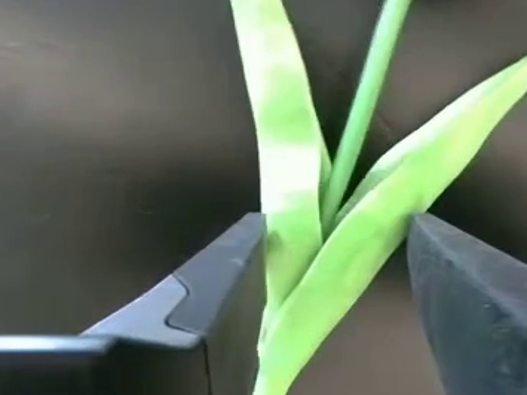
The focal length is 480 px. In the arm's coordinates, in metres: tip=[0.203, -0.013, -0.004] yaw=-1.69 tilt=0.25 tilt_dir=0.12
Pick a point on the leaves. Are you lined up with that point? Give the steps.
Leaves: at (275, 147)
Going straight down, the gripper lands at: (349, 237)
Error right in the image ≈ -0.016 m
Error up in the image ≈ 0.021 m
Image right, in the arm's axes = (cos(yaw), sin(yaw)) = (cos(-1.69), sin(-1.69)) = (-0.119, -0.993)
Image up, in the arm's axes = (-sin(yaw), cos(yaw)) = (0.993, -0.119)
Move = error right × image right + error up × image up = -0.016 × (-0.119, -0.993) + 0.021 × (0.993, -0.119) = (0.023, 0.013) m
Target = tip + move = (0.203, -0.013) + (0.023, 0.013) = (0.226, 0.000) m
Length of the move = √(0.023² + 0.013²) = 0.026 m
Lined up (within 0.02 m)? 0.026 ≥ 0.02, so no
